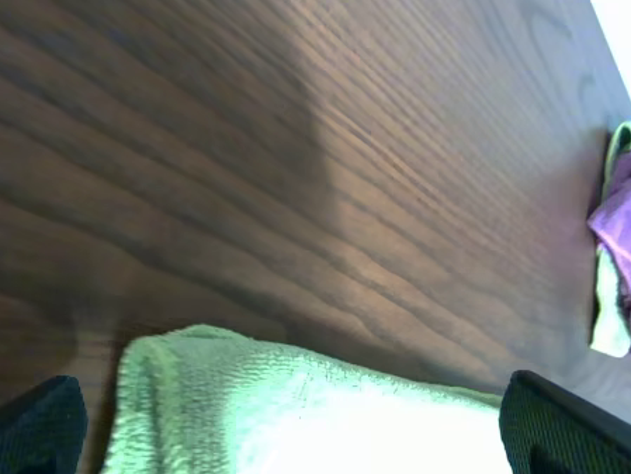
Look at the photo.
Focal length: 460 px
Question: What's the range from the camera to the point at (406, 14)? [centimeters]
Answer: 20.9 cm

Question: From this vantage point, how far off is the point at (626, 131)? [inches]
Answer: 19.4 in

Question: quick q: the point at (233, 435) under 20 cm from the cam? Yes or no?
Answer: yes

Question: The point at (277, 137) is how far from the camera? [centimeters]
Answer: 15.3 cm

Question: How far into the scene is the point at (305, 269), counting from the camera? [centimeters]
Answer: 16.5 cm

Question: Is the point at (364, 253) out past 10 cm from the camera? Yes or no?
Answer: yes

